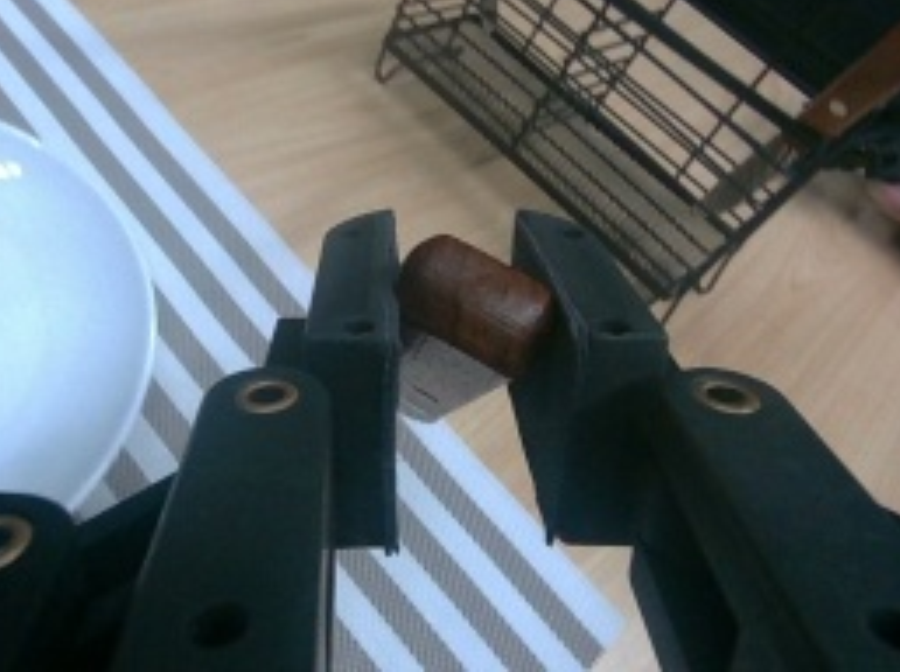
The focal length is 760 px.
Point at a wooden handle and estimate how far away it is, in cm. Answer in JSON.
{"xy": [471, 299], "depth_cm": 9.1}
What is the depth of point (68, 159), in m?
0.321
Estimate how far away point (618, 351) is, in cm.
7.7
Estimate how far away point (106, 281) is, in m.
0.275
